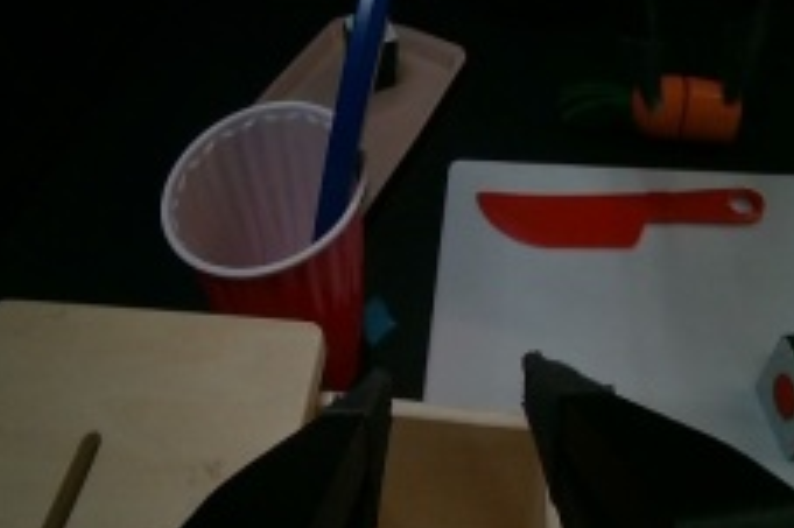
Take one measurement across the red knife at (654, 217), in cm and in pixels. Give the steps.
Actual span ≈ 17.7 cm
Endpoints: (491, 221), (761, 216)
Span in pixels = √((761 − 491)² + (221 − 216)²) = 270 px
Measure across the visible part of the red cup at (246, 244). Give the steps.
Actual span ≈ 8.1 cm
Endpoints: (168, 242), (360, 247)
Span in pixels = √((360 − 168)² + (247 − 242)²) = 192 px
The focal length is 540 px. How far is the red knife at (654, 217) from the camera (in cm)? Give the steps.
Depth = focal length × actual span / span in pixels = 540 × 17.7 / 270 = 35.4 cm
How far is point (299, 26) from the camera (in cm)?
52.3
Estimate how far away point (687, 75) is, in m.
0.45
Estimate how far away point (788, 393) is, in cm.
26.7
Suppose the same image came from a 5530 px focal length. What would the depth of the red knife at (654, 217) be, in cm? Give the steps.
Depth = focal length × actual span / span in pixels = 5530 × 17.7 / 270 = 362.5 cm
